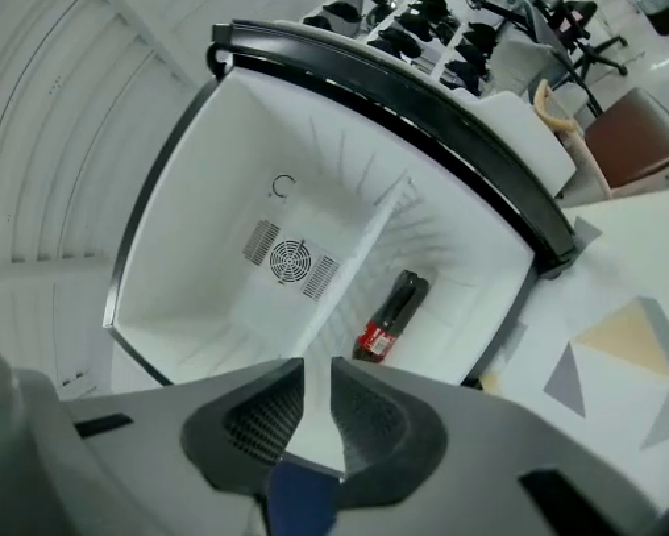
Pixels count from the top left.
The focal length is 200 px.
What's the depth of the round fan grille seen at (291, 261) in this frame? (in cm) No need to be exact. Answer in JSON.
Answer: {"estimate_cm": 37}
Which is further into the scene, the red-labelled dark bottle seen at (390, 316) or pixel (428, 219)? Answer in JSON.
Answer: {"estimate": "red-labelled dark bottle seen at (390, 316)"}
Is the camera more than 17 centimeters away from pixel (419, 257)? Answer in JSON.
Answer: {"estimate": true}
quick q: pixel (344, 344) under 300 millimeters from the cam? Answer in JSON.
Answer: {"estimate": false}
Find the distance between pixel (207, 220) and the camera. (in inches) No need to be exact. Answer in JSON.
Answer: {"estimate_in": 11}
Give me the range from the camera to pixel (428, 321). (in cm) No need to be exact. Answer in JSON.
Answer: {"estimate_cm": 31}
